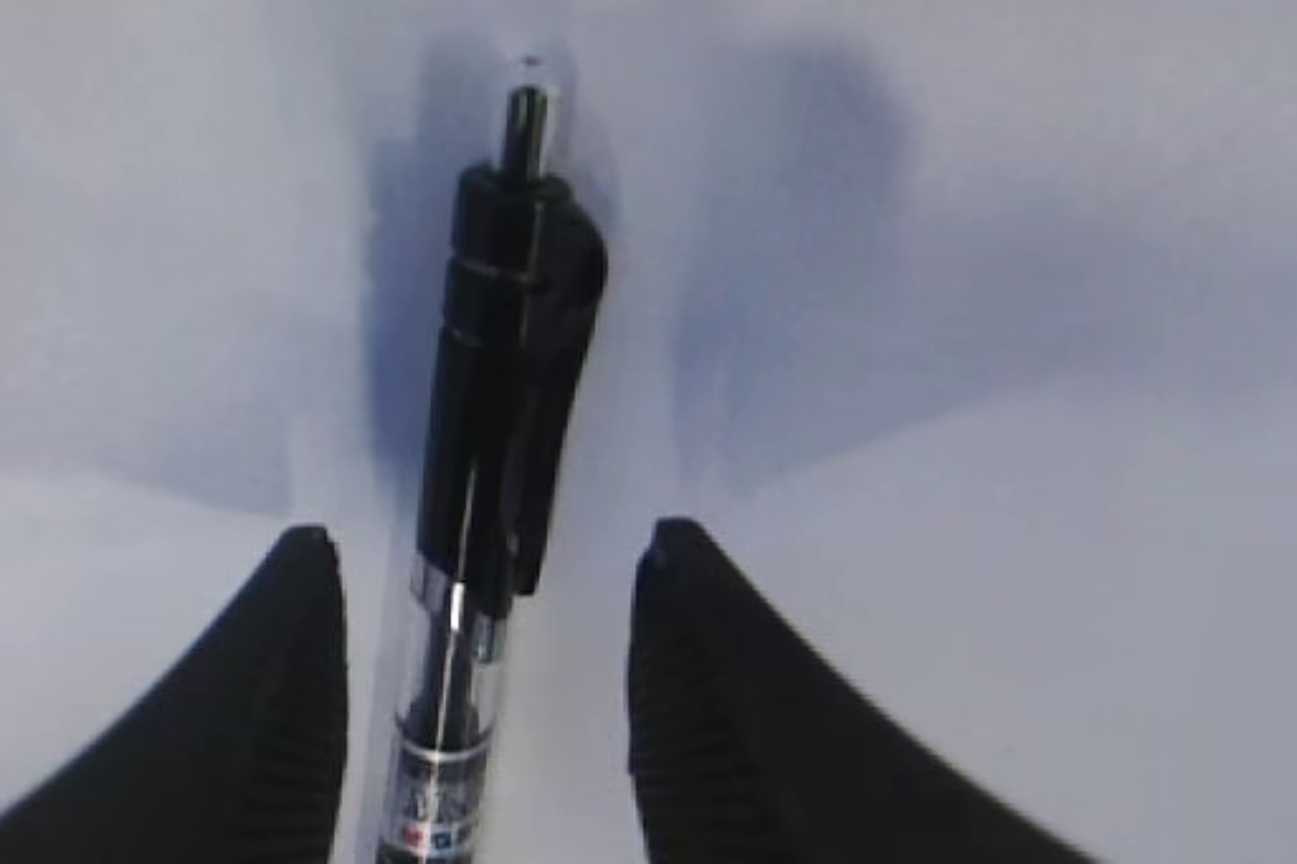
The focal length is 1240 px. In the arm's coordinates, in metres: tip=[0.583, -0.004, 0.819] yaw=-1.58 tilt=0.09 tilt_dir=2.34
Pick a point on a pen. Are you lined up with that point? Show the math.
Pen: pixel (482, 578)
Going straight down, the gripper lands at: (482, 497)
Gap right in the picture ≈ 0.000 m
Gap up in the picture ≈ -0.010 m
Picture right, in the arm's axes = (cos(yaw), sin(yaw)) = (cos(-1.58), sin(-1.58)) = (-0.009, -1.000)
Picture up, in the arm's axes = (-sin(yaw), cos(yaw)) = (1.000, -0.009)
Move = gap right * picture right + gap up * picture up = 0.000 * (-0.009, -1.000) + (-0.010) * (1.000, -0.009) = (-0.010, 0.000) m
Goal = tip + move = (0.583, -0.004) + (-0.010, 0.000) = (0.573, -0.004) m
Length of the move = sqrt((-0.010)^2 + 0.000^2) = 0.010 m
Lined up (within 0.02 m)? 0.010 < 0.02, so yes
